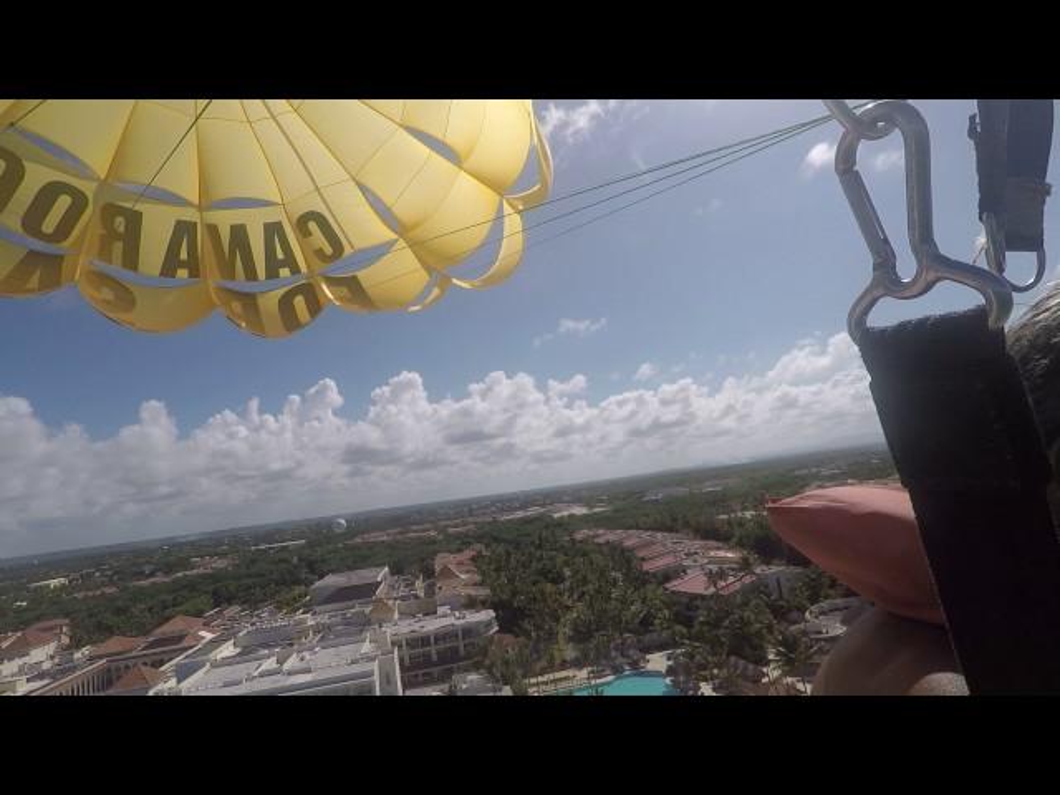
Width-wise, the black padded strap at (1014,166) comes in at 5.2 cm.
